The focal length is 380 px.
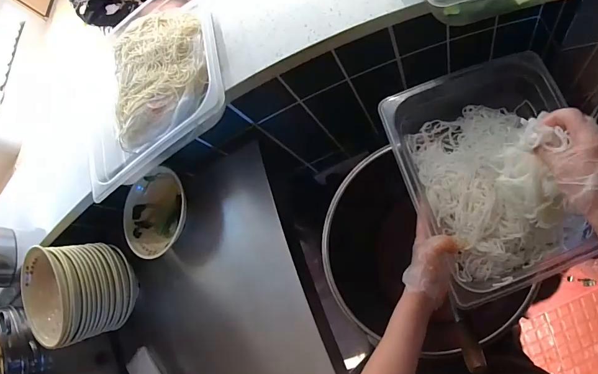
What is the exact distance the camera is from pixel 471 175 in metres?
0.503

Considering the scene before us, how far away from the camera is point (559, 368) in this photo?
0.978 meters

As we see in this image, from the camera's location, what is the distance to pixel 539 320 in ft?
3.441

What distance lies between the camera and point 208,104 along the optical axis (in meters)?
0.461

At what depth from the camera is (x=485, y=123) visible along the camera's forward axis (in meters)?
0.537

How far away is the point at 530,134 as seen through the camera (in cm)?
34.5

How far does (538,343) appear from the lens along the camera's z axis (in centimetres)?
103.6

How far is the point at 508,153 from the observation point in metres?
0.398

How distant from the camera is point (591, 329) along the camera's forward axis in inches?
37.93
